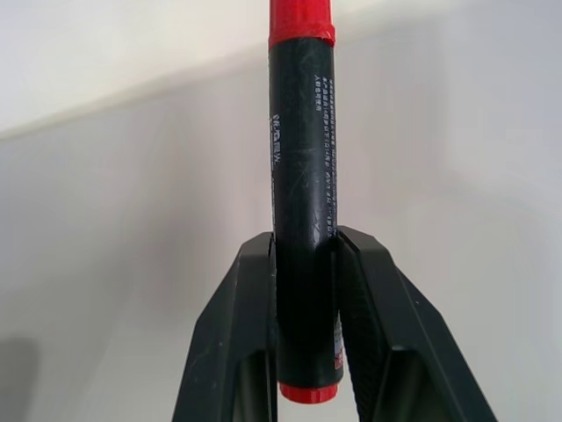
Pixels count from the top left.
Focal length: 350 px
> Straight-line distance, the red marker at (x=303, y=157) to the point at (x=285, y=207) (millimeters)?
Around 13mm.
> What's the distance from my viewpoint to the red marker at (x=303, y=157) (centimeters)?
Looks like 8.7cm.
